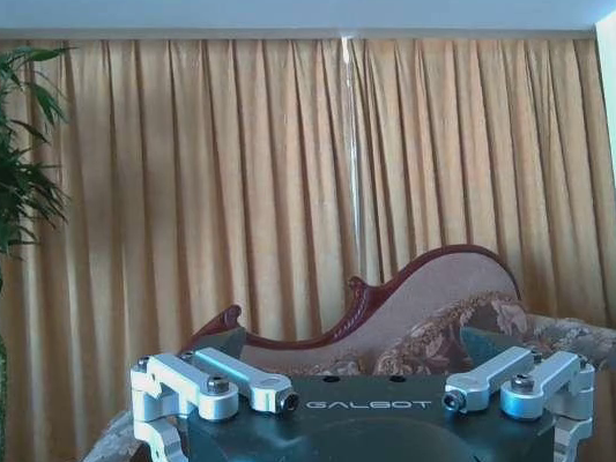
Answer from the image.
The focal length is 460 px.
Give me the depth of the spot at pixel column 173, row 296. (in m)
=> ~2.529 metres
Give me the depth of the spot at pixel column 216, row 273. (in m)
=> ~2.547 metres
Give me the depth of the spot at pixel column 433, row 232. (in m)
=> ~2.731 metres
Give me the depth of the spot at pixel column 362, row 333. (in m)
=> ~2.049 metres
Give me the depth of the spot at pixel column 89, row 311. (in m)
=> ~2.457 metres
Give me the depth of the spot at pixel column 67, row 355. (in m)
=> ~2.424 metres
